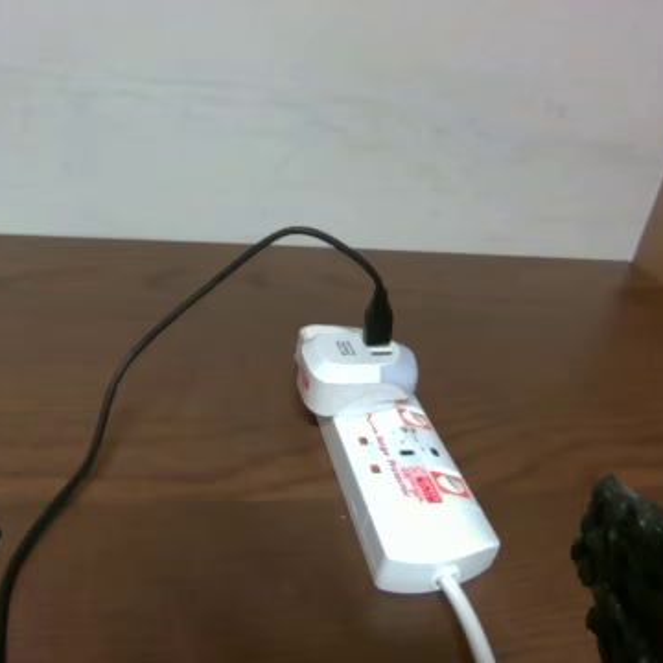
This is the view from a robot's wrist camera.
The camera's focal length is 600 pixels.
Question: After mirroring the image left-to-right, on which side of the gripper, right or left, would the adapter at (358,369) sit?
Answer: Left.

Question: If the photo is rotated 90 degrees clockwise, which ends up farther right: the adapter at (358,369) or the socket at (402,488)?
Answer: The adapter.

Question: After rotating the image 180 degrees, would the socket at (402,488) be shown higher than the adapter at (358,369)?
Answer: Yes.

